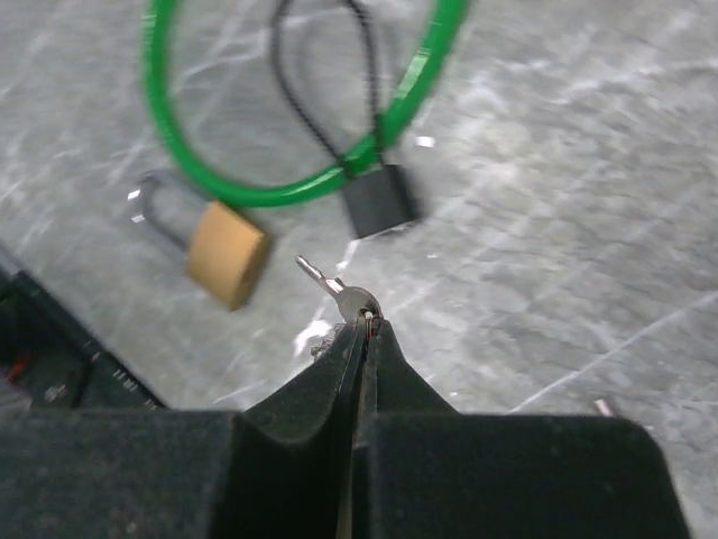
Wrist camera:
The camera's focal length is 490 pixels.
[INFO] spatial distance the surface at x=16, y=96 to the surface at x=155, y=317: 0.227 meters
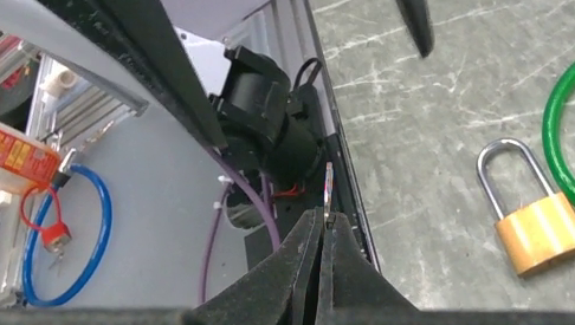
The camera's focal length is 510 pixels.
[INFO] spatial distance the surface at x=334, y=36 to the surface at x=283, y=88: 0.188 meters
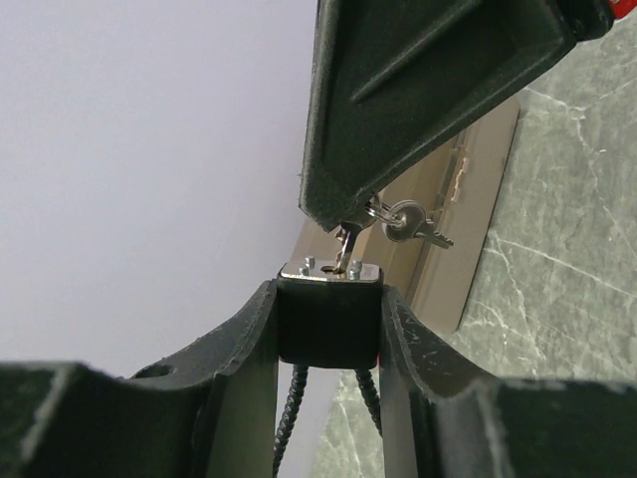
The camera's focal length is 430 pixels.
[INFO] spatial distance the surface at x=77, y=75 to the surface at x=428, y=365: 0.708 meters
